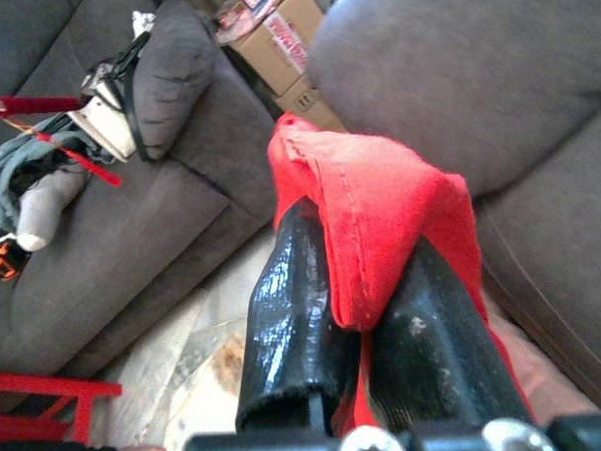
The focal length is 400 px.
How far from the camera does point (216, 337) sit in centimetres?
110.9

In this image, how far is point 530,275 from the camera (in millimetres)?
344

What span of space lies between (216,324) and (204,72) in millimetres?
680

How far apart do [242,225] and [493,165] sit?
0.79m

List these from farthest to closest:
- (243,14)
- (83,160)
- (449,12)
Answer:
(243,14) > (83,160) > (449,12)

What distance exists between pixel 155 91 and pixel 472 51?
65.8cm

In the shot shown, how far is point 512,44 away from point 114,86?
88.4 centimetres

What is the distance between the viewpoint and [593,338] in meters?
0.30

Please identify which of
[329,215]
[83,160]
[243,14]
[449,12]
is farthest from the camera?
[243,14]

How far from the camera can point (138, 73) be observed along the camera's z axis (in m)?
0.86

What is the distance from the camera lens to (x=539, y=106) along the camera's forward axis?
325 millimetres

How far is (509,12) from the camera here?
12.35 inches

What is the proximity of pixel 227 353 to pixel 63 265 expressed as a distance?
472 mm

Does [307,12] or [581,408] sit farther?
[307,12]

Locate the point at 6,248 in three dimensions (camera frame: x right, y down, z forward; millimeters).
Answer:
(-880, 69, 1188)

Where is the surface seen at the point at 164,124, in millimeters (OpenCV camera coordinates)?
(-284, -210, 826)

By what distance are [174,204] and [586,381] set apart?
82.2 centimetres

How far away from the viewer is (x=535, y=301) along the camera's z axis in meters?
0.34

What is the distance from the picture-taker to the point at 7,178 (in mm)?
1037

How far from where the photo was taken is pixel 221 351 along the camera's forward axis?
3.521 feet

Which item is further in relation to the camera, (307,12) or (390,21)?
(307,12)

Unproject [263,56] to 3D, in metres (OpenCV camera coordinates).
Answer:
(-0.096, -0.425, 1.000)
